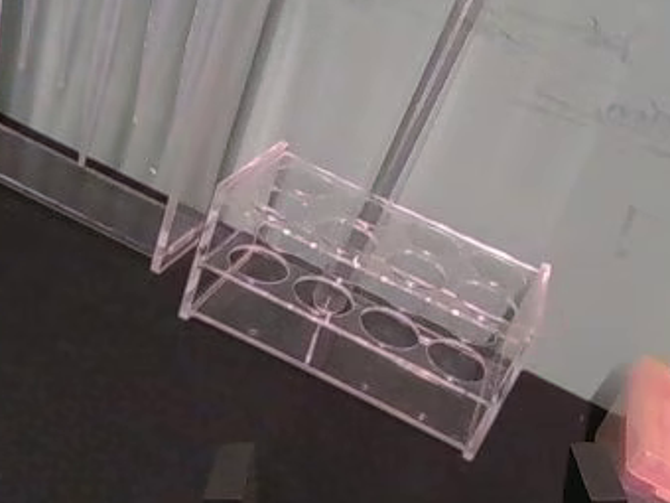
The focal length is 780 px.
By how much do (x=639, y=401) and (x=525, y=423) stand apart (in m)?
0.062

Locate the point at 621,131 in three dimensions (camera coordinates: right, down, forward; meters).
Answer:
(0.138, -0.058, 0.364)

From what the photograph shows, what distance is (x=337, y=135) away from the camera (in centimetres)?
41.8

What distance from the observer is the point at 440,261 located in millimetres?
416

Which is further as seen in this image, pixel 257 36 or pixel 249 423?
pixel 257 36

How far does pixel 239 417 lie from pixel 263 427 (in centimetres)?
1.1

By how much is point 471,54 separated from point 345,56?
6.6 cm

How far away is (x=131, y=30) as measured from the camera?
1.414 feet

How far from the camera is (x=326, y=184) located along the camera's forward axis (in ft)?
1.358

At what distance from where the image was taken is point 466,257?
1.352 feet

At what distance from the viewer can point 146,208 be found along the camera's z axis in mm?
439

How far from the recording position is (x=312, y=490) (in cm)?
31.5

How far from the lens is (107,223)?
415mm

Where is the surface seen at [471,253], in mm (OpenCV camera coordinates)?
(73, 1, 410)

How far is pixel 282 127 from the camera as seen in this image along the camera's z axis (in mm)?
427

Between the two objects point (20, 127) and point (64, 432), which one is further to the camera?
point (20, 127)

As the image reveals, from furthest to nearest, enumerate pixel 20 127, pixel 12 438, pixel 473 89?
1. pixel 20 127
2. pixel 473 89
3. pixel 12 438

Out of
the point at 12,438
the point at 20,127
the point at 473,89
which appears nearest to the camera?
the point at 12,438

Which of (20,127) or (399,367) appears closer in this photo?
(399,367)

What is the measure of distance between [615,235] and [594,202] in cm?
2.1

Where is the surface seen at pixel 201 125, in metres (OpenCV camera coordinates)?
(-0.074, -0.071, 0.439)

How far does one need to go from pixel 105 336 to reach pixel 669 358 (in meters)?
0.282

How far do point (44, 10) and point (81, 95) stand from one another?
0.167 feet
